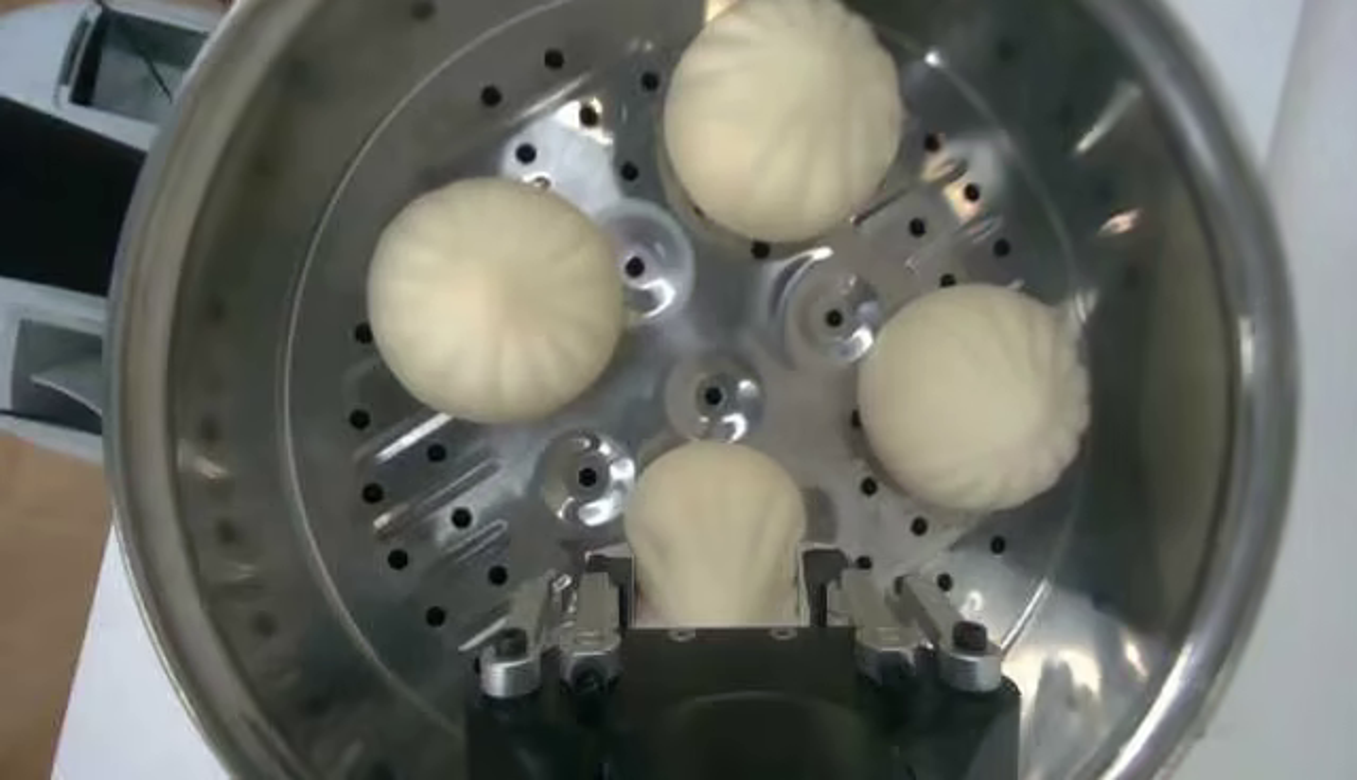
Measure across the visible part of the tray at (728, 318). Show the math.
Actual span ~ 28.5 cm
Opposite edges: (115, 388), (1290, 388)
Span in the image = 1290 - 115 = 1175 px
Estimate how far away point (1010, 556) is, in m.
0.253
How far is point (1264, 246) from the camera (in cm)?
17.4
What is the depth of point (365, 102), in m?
0.220
